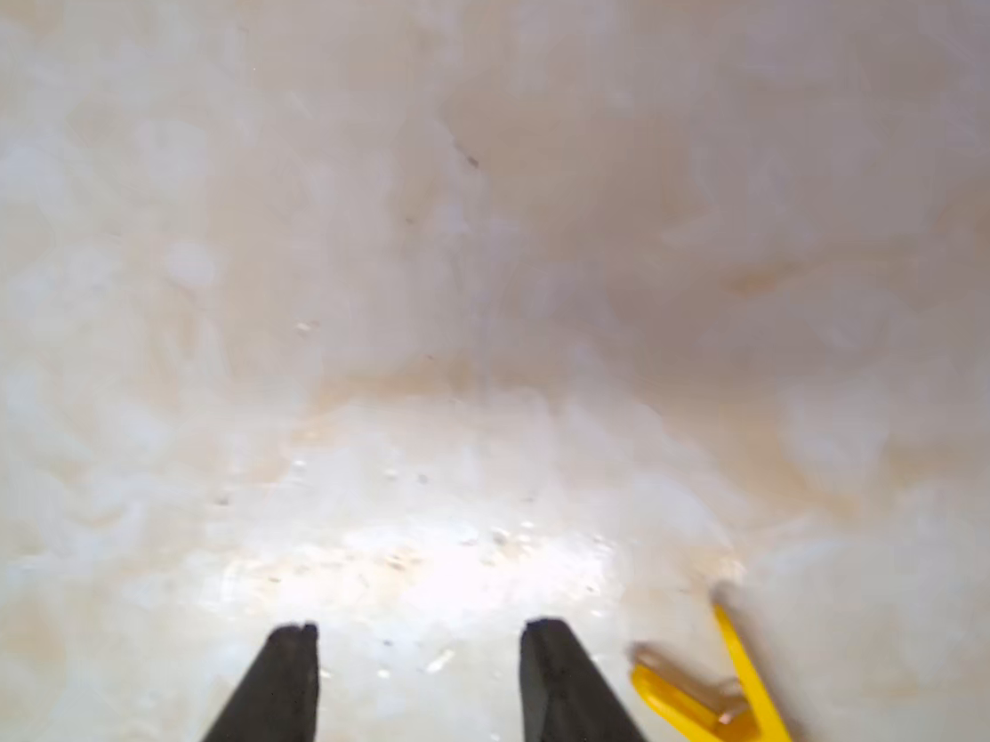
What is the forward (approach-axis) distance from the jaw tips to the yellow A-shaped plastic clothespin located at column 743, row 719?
1.6 inches.
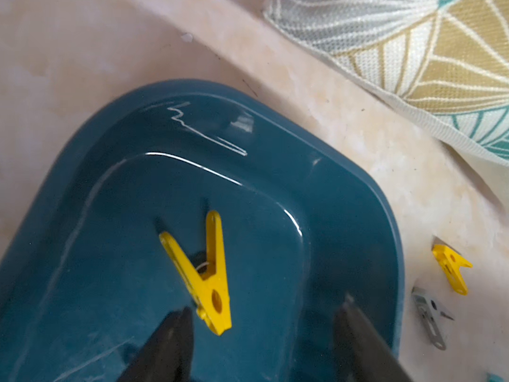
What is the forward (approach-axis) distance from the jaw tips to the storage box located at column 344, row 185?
2.9 inches.
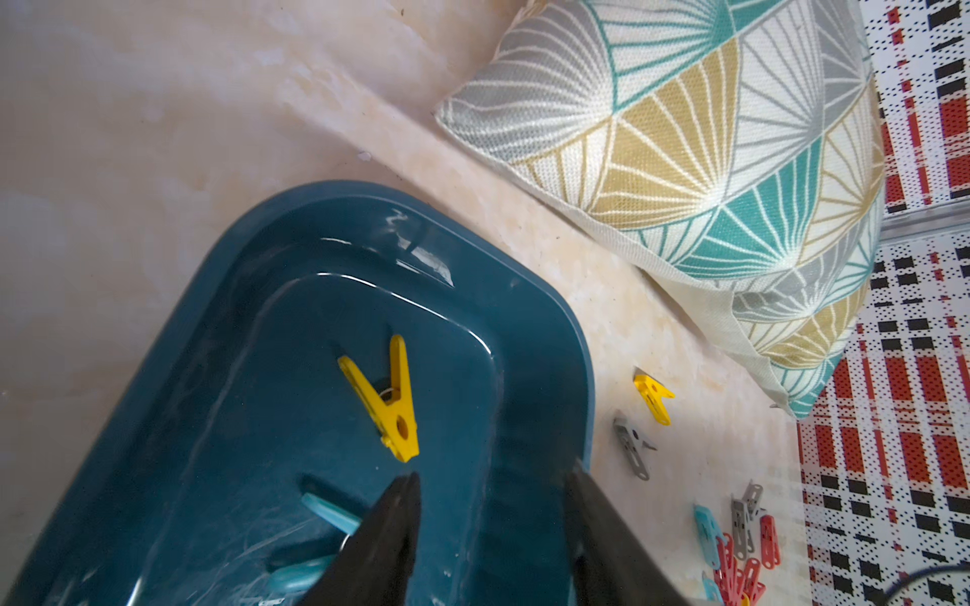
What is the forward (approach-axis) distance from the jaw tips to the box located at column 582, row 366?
3.1 inches.
